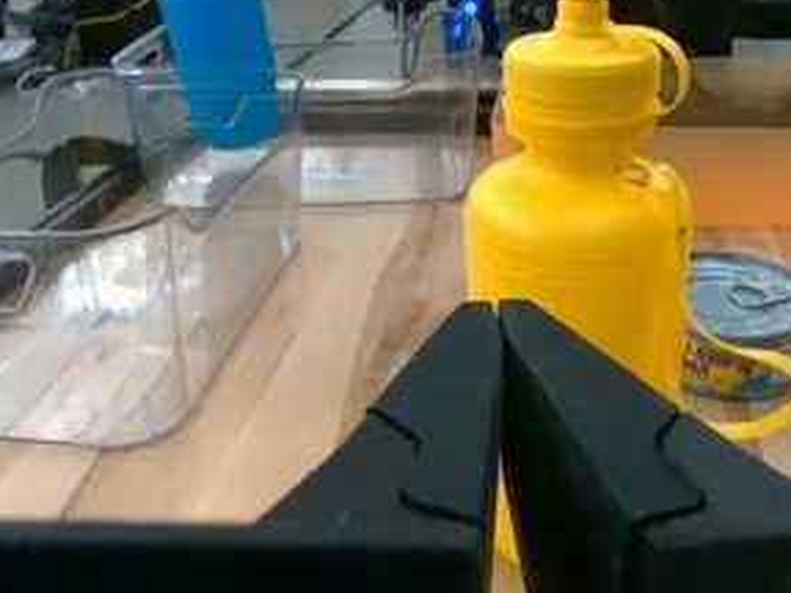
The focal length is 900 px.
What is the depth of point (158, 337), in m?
0.37
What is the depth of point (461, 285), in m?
0.51
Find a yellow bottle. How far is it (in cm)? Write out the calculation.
Location: (580, 208)
Opposite edges: (476, 182), (685, 192)
Size in pixels = √((685 - 476)² + (192 - 182)²) = 209 px
True size ≈ 6.4 cm
Distance from the camera = focal length · true size / size in pixels = 900 · 6.4 / 209 = 27.6 cm
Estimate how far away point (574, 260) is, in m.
0.26
